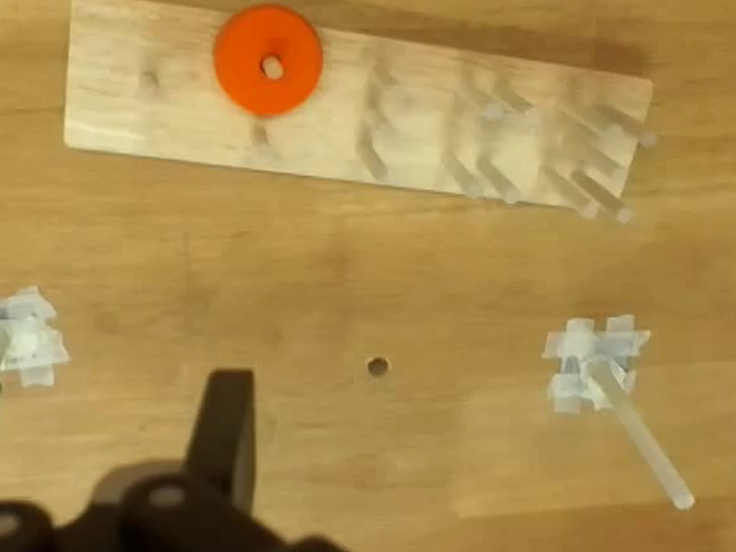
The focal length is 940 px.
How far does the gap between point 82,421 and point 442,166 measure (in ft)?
0.59

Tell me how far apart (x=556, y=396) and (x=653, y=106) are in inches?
5.25

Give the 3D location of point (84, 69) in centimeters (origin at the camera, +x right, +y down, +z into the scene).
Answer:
(-9.8, -7.2, 32.2)

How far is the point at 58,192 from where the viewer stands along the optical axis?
34.1 centimetres

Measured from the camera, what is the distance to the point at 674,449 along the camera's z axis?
0.45m

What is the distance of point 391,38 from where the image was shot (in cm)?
34.2

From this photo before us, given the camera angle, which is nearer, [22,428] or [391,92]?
[391,92]

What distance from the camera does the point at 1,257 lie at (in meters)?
0.35

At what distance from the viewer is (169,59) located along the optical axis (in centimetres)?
32.7

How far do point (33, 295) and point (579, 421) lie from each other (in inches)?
9.66

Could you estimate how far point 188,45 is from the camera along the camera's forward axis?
327mm

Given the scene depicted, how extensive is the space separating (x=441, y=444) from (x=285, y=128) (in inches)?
6.52

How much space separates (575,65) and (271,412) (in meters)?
0.19

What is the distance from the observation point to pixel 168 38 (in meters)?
0.33

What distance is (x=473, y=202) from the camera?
0.38 metres

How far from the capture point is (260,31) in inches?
12.48

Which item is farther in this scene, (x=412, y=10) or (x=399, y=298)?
(x=399, y=298)

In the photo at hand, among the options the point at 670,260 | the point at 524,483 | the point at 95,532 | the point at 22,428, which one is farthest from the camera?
the point at 524,483

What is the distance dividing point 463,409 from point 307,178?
131 millimetres

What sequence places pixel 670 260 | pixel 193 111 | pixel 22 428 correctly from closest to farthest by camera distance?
pixel 193 111
pixel 22 428
pixel 670 260

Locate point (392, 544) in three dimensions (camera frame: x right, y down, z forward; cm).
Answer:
(1.1, 12.7, 44.0)

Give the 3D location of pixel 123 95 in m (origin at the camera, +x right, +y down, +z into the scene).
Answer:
(-0.087, -0.064, 0.329)

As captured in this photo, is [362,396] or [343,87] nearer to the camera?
[343,87]
